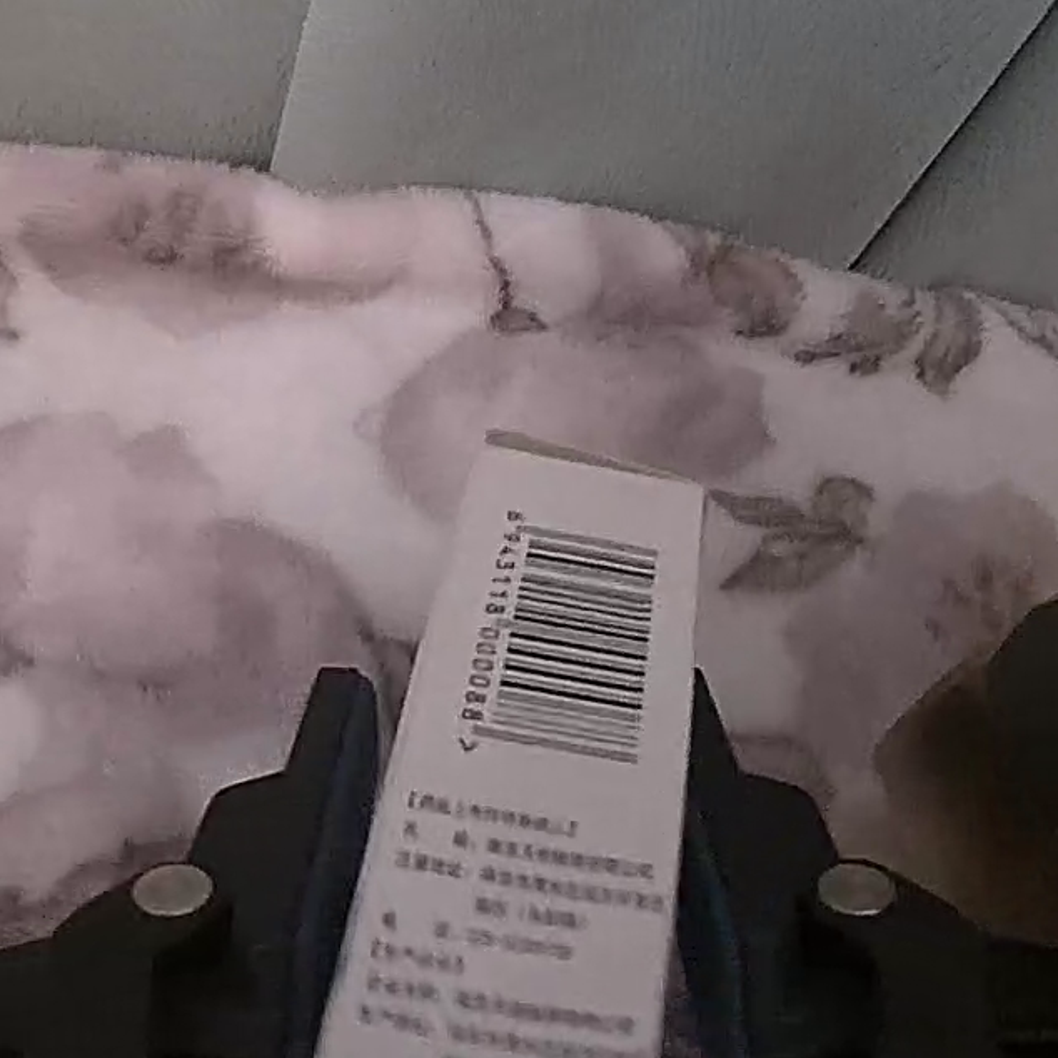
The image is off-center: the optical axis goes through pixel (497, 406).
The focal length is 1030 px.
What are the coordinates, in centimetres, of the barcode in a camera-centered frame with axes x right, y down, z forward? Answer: [0.7, 1.9, 9.3]
